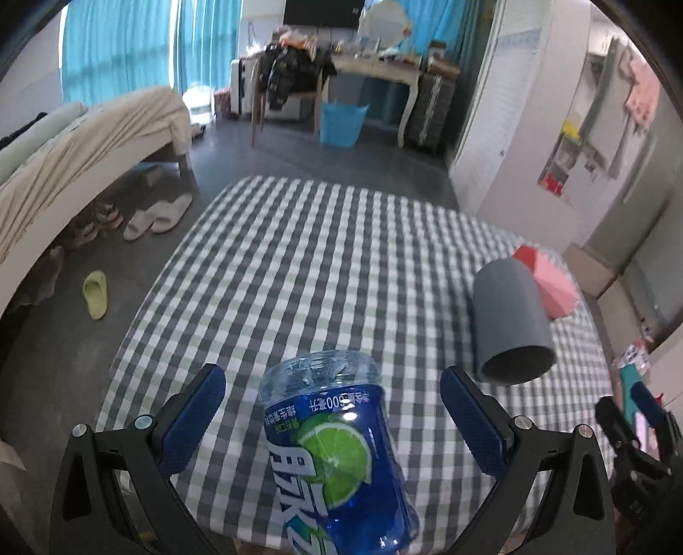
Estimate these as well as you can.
Seen from the camera, of the point at x=136, y=348 and the point at x=352, y=67 the further one is the point at x=352, y=67.
The camera is separated from the point at x=127, y=415 by 14 centimetres.
The point at x=505, y=392 appears at a camera distance of 19 centimetres.
The point at x=136, y=348 and the point at x=352, y=67 are 222 centimetres apart.
Between the point at x=459, y=343 and the point at x=477, y=182, the lens is nearest to the point at x=459, y=343.
